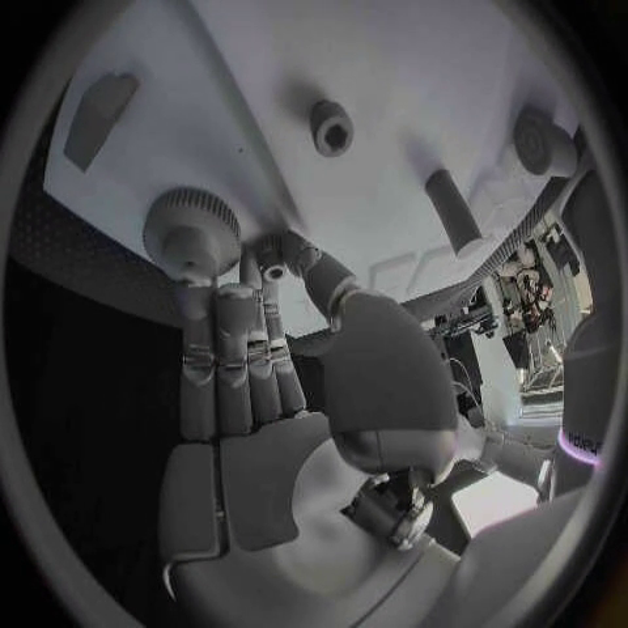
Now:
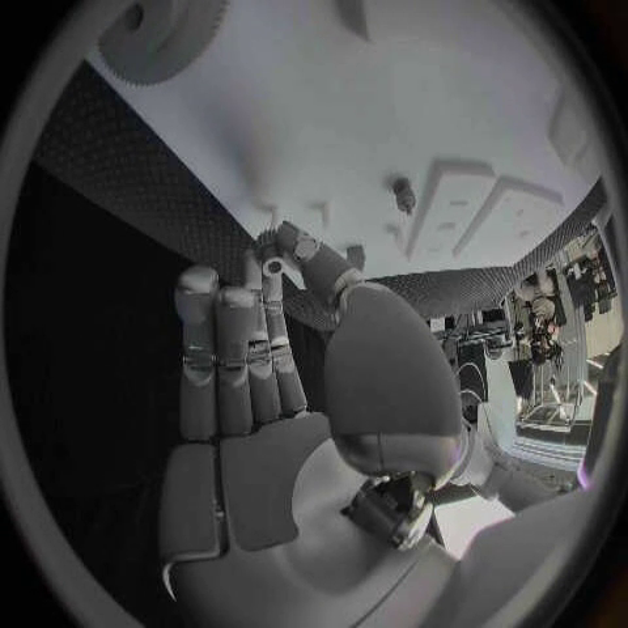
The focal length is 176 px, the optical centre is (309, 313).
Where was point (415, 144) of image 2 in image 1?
[356, 264]
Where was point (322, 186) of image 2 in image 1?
[302, 293]
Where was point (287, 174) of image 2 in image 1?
[280, 293]
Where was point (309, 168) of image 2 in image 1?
[293, 288]
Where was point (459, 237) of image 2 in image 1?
[406, 286]
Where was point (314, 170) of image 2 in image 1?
[296, 289]
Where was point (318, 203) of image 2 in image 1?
[301, 299]
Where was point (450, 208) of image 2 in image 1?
[391, 280]
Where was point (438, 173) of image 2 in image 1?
[375, 271]
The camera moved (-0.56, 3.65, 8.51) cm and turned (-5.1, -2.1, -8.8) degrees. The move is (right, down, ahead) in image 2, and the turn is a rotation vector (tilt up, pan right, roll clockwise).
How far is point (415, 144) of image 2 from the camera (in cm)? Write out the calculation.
In image 1: (356, 264)
Lens distortion: too large to triangulate
Estimated depth ~ 7.6 cm
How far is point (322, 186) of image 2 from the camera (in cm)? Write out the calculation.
In image 1: (302, 293)
Lens distortion: too large to triangulate
Estimated depth ~ 11.4 cm
